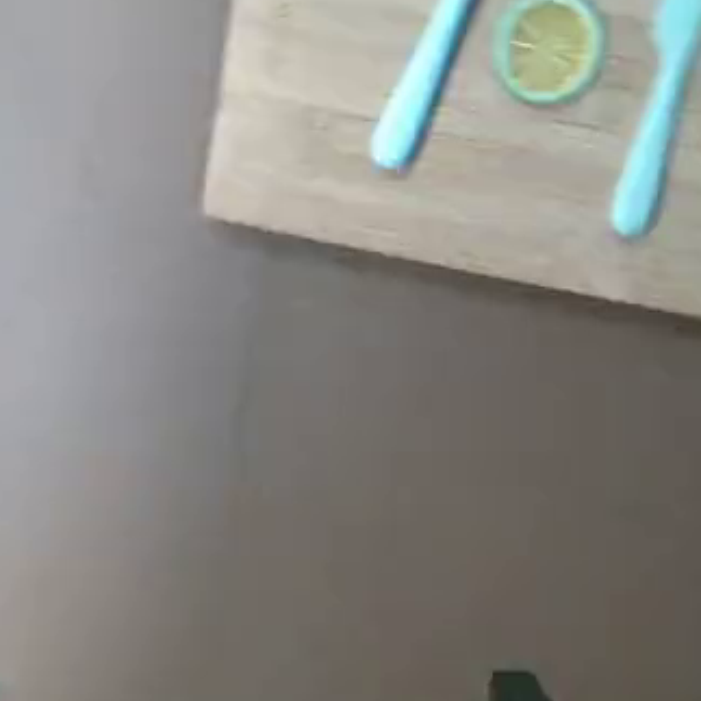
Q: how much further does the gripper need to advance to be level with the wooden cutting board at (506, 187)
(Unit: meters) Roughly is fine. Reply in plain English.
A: Moving straight along its axis, the tool tip reaches the level of the wooden cutting board at (506, 187) after 0.34 m.
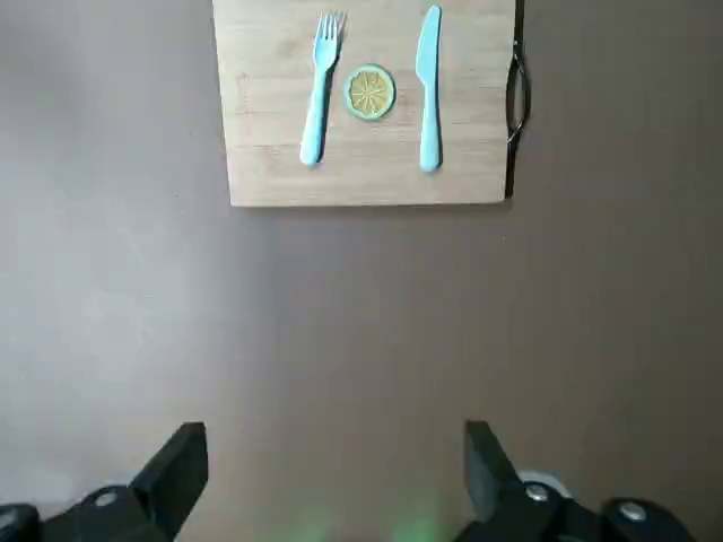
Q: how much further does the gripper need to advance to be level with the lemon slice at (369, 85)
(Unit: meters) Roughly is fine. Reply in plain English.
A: Moving straight along its axis, the tool tip reaches the level of the lemon slice at (369, 85) after 0.36 m.
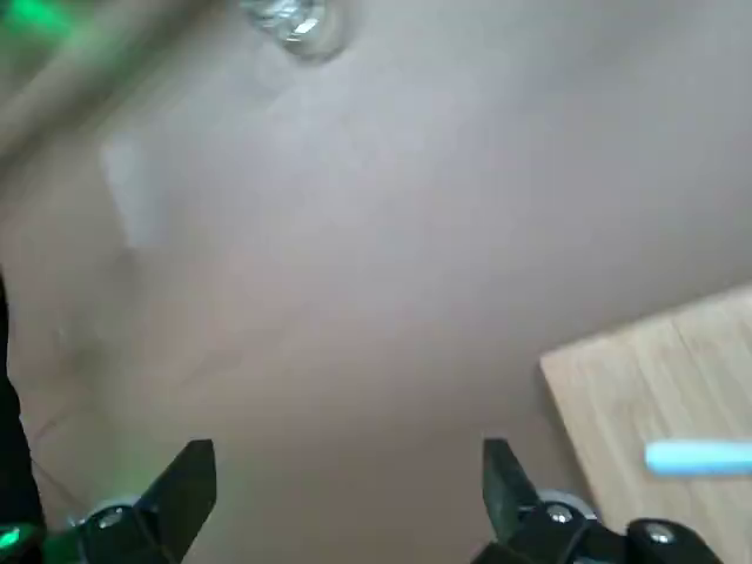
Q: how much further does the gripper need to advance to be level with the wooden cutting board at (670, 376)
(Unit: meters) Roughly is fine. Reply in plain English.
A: Moving straight along its axis, the tool tip reaches the level of the wooden cutting board at (670, 376) after 0.20 m.
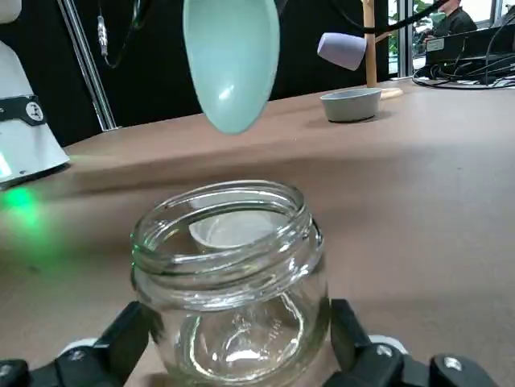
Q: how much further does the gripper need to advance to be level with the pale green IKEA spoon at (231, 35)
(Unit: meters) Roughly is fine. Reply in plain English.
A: Moving straight along its axis, the tool tip reaches the level of the pale green IKEA spoon at (231, 35) after 0.19 m.
